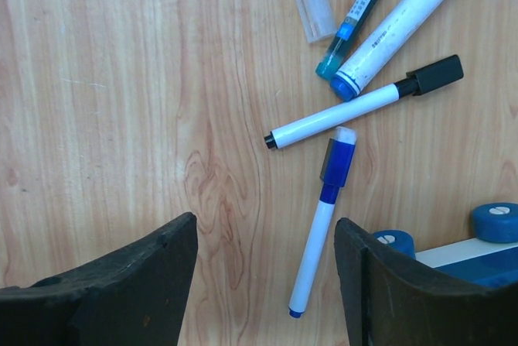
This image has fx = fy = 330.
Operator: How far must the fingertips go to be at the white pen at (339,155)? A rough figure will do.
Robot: Roughly 0.05 meters.
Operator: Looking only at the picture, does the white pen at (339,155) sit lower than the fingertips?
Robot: No.
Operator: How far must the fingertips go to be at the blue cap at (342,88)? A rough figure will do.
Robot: Roughly 0.08 meters.
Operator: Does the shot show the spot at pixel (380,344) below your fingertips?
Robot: Yes.
